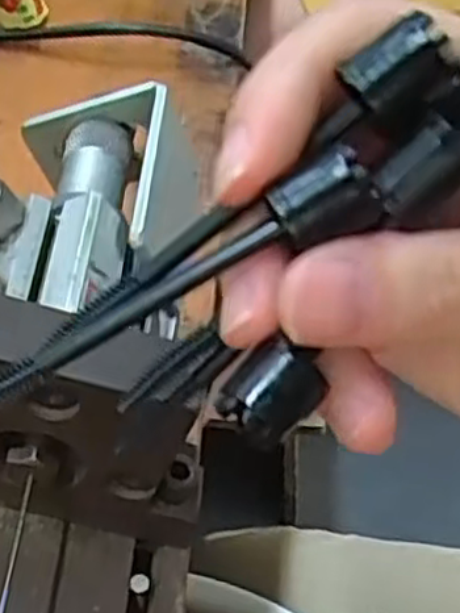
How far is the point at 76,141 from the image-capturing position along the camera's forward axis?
1.026ft

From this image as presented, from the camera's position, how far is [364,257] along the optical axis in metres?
0.153

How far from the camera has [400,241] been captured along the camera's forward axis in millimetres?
156

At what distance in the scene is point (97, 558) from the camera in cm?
25.7

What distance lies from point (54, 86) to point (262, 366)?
1.103 feet

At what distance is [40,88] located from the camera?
455 millimetres

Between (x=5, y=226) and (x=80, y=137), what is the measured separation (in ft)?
0.243

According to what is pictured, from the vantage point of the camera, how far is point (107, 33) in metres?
0.471

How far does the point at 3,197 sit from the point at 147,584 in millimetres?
117

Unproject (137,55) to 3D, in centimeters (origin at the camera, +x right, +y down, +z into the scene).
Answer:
(-4.8, -12.5, 47.0)

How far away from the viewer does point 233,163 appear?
149 millimetres

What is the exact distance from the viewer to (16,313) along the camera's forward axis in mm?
215

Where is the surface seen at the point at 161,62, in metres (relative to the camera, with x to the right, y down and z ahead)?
(-0.036, -0.122, 0.471)

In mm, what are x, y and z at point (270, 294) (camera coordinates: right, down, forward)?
(7, -2, 156)

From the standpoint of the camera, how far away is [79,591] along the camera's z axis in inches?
9.78
